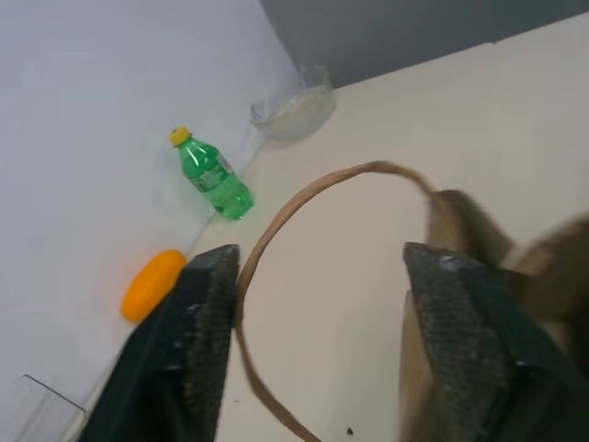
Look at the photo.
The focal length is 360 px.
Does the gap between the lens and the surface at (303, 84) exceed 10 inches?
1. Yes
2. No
1. Yes
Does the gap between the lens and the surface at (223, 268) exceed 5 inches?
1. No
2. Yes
1. No
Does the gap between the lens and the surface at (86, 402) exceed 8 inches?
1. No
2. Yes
2. Yes
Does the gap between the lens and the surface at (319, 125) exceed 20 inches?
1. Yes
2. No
1. Yes
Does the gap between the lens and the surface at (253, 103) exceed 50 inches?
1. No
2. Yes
1. No
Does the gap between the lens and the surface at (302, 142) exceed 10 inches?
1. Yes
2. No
1. Yes
